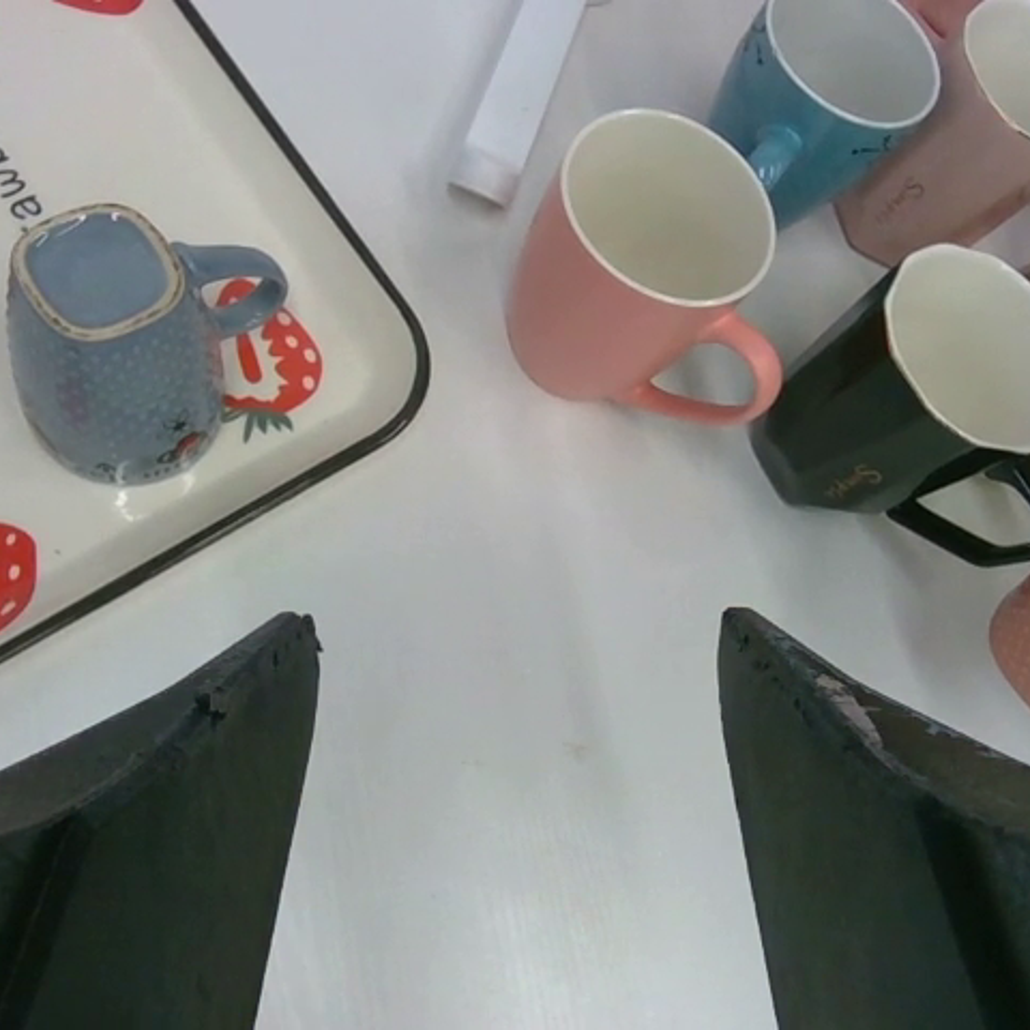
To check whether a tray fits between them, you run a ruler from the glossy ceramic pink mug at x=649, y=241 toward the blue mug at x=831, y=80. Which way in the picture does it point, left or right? Right
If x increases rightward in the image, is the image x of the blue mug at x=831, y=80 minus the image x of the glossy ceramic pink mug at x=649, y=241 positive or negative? Positive
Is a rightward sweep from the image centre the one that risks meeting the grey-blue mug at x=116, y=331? No
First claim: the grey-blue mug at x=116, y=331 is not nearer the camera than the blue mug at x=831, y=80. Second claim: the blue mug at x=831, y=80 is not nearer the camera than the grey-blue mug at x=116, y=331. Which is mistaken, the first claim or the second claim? The first claim
